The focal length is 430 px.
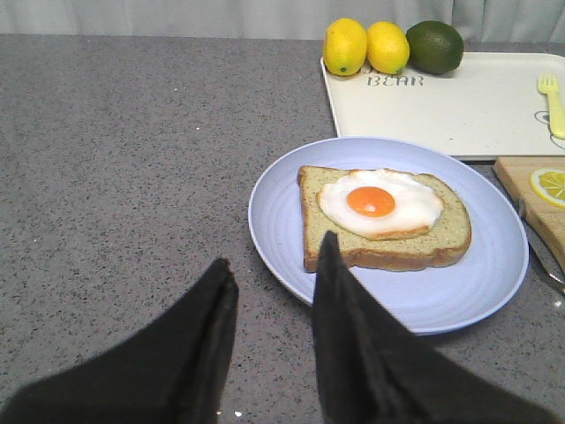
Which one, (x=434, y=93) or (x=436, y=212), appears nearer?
(x=436, y=212)

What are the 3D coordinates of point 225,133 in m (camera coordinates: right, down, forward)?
(-0.067, -0.068, 0.505)

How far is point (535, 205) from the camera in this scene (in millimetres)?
396

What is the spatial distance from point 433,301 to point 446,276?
0.095ft

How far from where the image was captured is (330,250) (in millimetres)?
124

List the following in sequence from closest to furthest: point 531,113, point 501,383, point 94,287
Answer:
point 501,383 → point 94,287 → point 531,113

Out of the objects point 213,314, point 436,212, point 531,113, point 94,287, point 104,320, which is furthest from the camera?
point 531,113

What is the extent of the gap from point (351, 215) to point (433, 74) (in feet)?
1.20

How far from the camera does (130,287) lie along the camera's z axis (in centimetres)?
33.6

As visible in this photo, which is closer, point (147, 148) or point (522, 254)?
point (522, 254)

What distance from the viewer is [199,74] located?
2.028ft

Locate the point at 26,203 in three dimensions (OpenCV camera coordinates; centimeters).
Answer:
(-23.8, 1.0, 40.5)

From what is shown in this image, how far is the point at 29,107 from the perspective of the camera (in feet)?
1.76

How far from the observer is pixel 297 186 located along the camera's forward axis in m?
0.41

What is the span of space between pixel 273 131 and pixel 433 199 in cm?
21.4

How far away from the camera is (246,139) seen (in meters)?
0.50

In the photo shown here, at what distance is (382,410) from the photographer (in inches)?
2.66

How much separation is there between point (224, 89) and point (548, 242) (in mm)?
415

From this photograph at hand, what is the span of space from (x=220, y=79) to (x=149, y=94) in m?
0.10

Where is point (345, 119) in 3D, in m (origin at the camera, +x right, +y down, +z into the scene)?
(0.076, -0.089, 0.530)

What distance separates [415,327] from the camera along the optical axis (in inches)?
11.69

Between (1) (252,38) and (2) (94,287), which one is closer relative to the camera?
(2) (94,287)

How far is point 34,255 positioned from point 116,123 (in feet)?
0.68
